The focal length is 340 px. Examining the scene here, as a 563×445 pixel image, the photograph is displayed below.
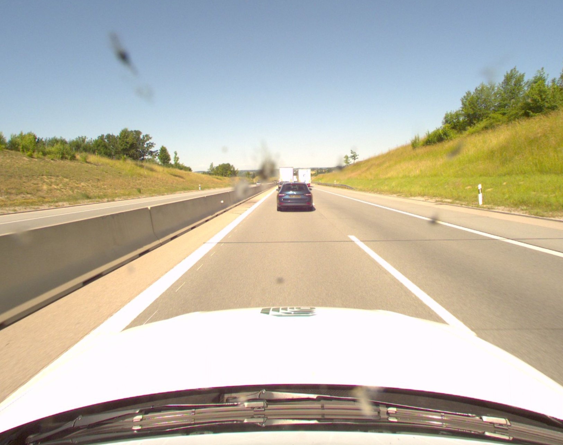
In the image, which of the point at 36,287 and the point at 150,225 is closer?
the point at 36,287

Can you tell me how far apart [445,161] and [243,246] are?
1145 inches

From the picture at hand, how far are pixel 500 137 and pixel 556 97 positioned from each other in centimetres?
548

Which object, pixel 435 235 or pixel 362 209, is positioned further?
pixel 362 209

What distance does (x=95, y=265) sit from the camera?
5.91m

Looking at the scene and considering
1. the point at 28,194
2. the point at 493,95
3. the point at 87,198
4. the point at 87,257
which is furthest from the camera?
the point at 493,95

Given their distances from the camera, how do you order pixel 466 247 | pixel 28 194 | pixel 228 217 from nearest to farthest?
pixel 466 247 → pixel 228 217 → pixel 28 194

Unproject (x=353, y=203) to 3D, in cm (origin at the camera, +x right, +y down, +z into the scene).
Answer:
(460, -127, 2148)

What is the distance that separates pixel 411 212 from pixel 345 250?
9.11 metres

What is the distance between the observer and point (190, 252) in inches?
288

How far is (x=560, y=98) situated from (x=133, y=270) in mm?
32646

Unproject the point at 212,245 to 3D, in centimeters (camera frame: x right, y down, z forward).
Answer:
(-164, 50, 816)

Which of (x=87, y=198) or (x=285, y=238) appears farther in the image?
(x=87, y=198)

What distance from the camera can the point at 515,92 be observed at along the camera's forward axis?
34.0m

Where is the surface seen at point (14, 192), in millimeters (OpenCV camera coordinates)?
(-20415, -2350, 25695)

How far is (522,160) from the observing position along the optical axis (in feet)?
65.4

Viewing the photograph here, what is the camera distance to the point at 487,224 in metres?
11.0

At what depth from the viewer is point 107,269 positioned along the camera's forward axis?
6117 mm

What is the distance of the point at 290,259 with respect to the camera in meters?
6.48

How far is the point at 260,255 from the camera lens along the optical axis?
6.86 meters

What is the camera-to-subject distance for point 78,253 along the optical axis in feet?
18.4

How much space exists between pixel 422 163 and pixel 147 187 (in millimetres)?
37707

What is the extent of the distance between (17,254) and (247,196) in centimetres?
2443
